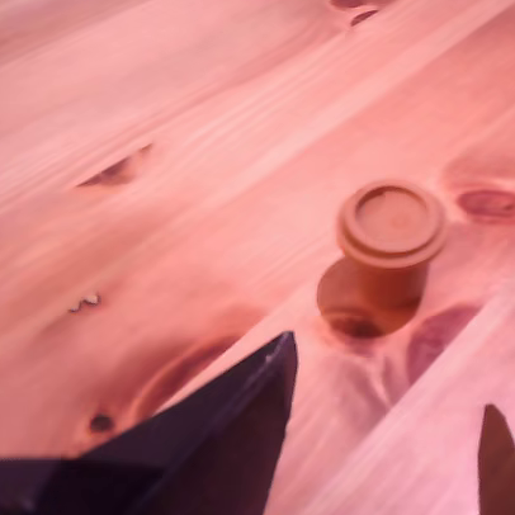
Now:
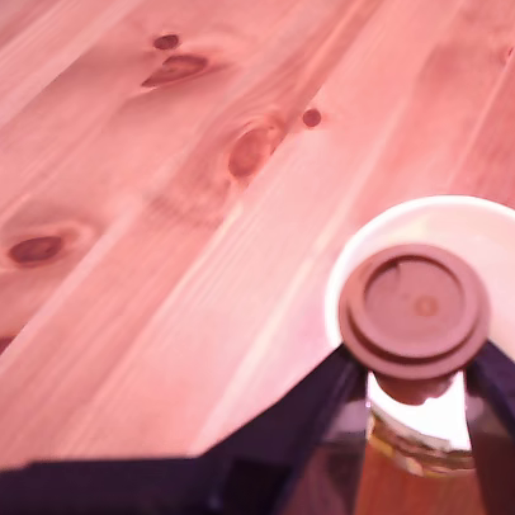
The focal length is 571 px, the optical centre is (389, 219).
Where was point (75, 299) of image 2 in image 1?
out of view
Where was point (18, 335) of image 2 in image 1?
[486, 306]
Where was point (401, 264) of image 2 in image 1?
moved
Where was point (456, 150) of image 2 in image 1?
out of view
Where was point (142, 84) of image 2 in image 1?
out of view
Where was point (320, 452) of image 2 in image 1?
on the gripper
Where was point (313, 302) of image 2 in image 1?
out of view
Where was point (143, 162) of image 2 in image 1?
out of view
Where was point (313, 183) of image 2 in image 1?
out of view
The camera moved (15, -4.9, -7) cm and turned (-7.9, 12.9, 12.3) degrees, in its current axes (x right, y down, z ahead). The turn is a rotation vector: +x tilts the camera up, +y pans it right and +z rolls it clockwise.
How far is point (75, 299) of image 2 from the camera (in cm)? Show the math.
In image 1: out of view, so can't triangulate
Depth by eye ≈ 25.4 cm
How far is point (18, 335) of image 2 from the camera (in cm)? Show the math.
In image 1: (486, 306)
Lens distortion: small
With the camera's turn undone = (486, 306) rotated by (7.9, -12.9, -12.3) degrees = (364, 218)
Shift in x = 364 - 18 = 346 px
Pixels from centre = 364 - 389 = -25 px
Depth = (focal length · move right - pixels from centre · move ahead) / shift = (571 · 15 - (-25) · (-7)) / 346 = (8565 - 175) / 346 = 8390 / 346 = 24.2 cm
